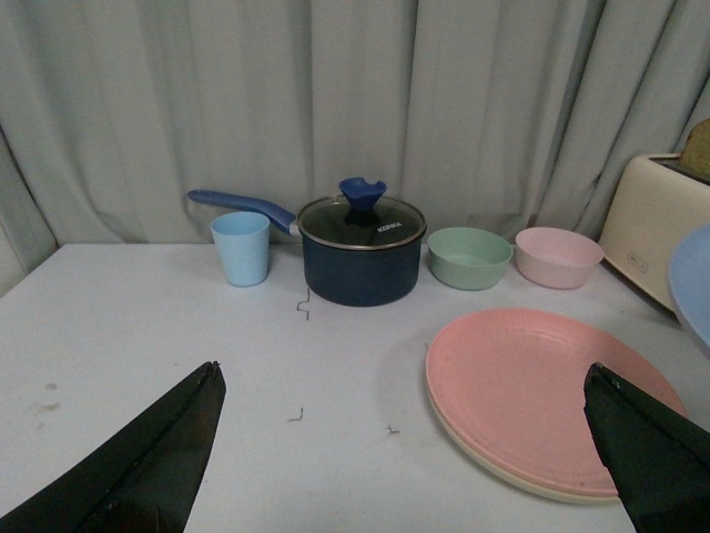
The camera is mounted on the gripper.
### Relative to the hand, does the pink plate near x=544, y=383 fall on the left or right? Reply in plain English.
Easy: right.

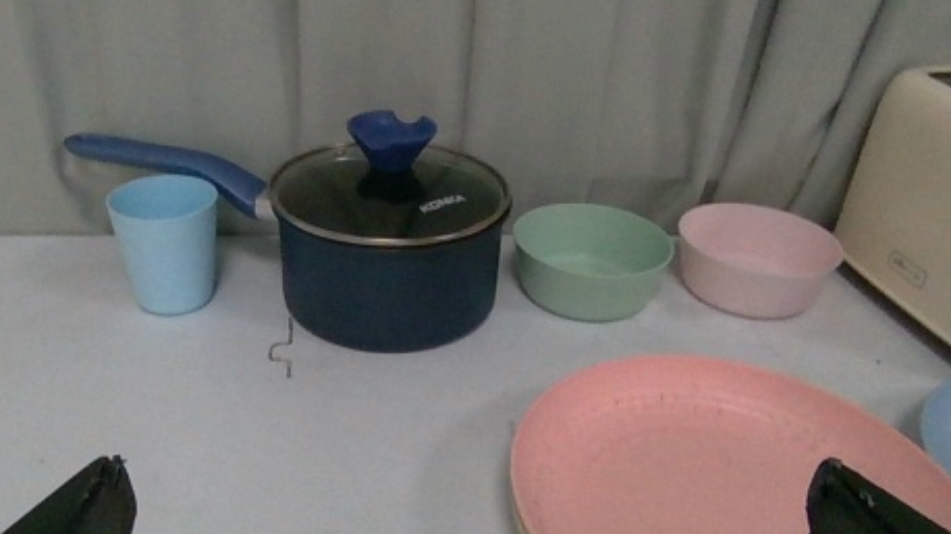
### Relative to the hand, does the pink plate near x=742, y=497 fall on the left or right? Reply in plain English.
Easy: right.

